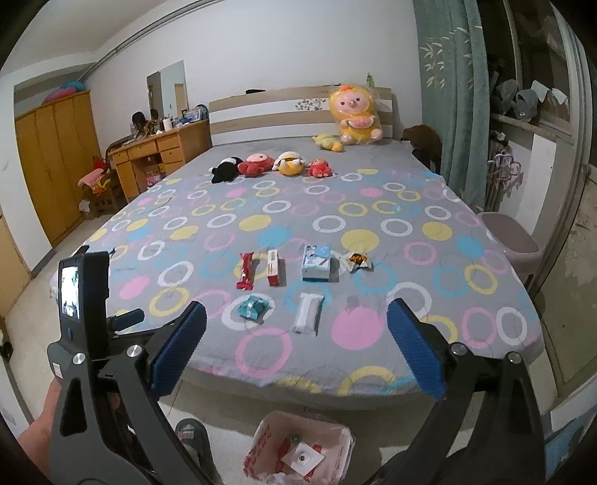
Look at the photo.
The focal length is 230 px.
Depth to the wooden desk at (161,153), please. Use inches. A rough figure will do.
Approx. 72 inches.
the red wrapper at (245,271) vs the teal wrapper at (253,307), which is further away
The red wrapper.
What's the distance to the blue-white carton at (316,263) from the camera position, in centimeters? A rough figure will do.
Approx. 52 centimeters.
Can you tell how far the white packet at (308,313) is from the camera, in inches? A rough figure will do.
Approx. 17 inches.
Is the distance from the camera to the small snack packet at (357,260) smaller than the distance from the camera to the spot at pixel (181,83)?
Yes.
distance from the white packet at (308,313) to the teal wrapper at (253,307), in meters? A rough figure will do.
Approx. 0.11 meters.
